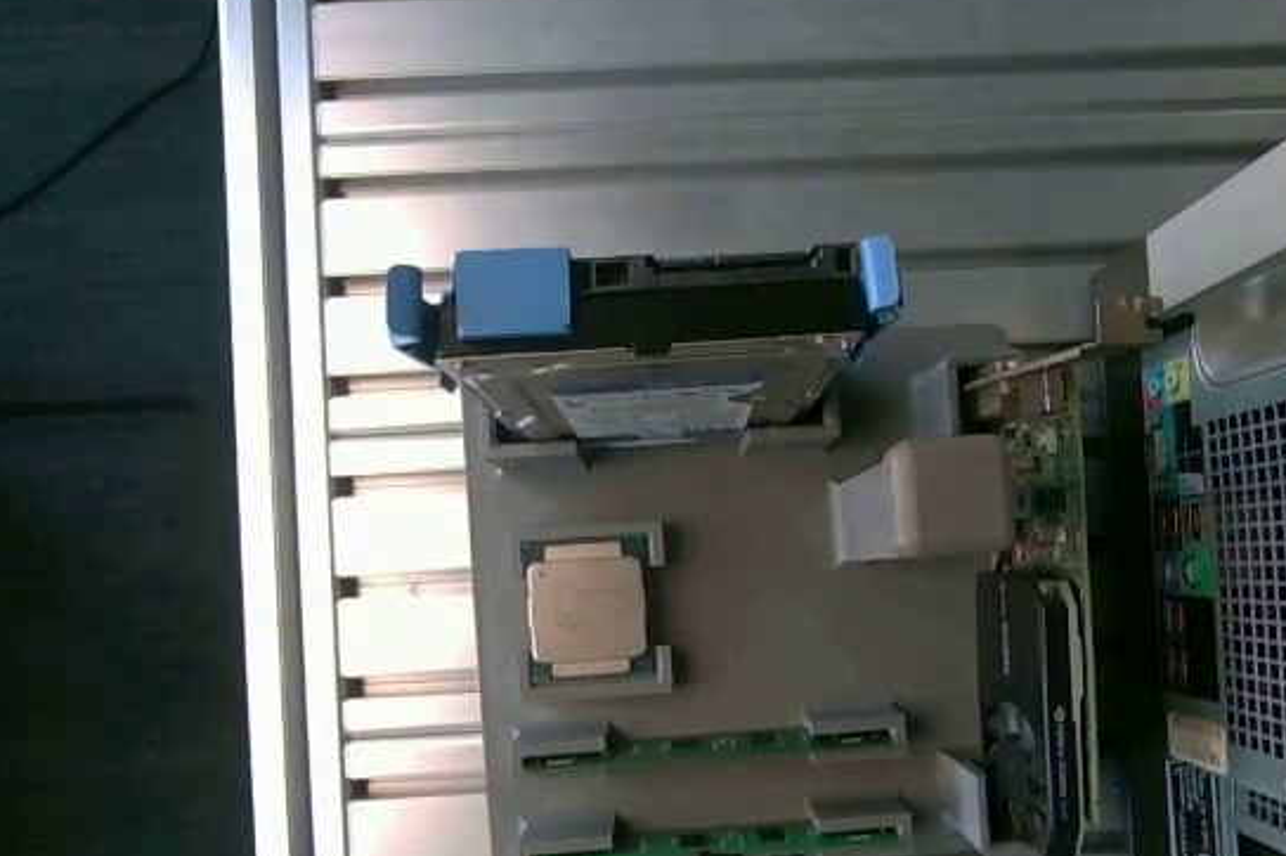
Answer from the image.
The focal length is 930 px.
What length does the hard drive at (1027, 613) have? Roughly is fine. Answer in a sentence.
The physical length of the hard drive at (1027, 613) comes to roughly 9 cm.

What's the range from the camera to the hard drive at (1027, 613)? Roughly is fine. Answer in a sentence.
The hard drive at (1027, 613) is at a depth of 30 cm.

